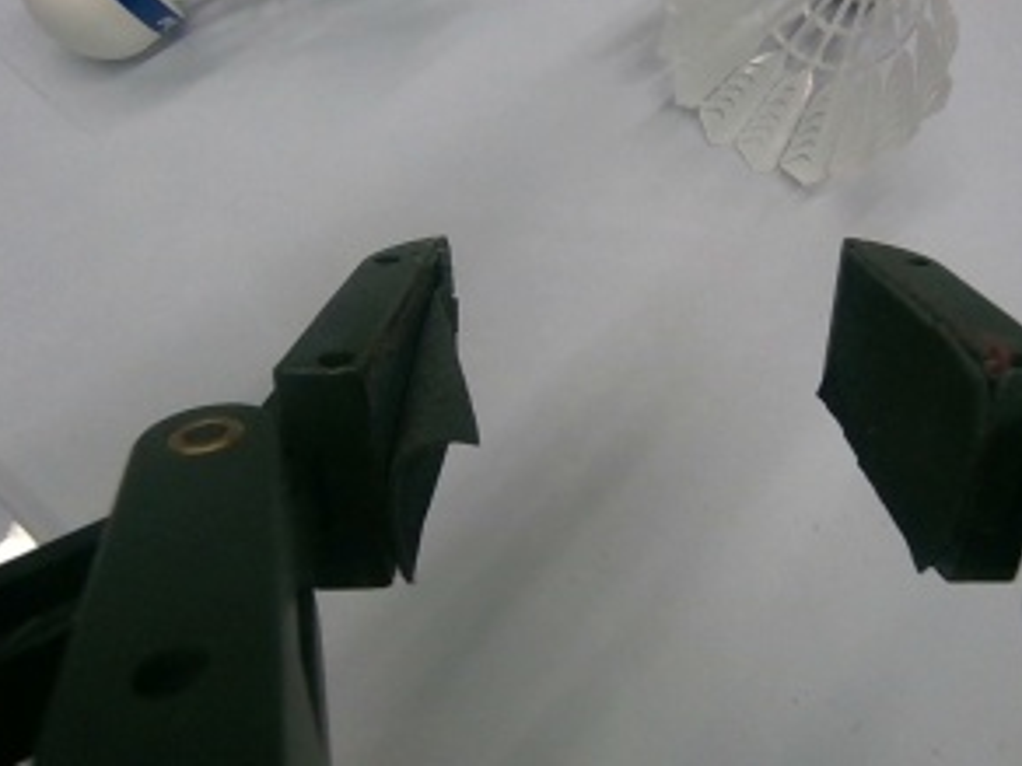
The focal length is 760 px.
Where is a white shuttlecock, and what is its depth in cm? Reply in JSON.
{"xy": [810, 40], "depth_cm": 19.6}
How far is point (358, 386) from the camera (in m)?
0.08
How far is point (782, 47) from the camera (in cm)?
19.4
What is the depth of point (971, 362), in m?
0.08
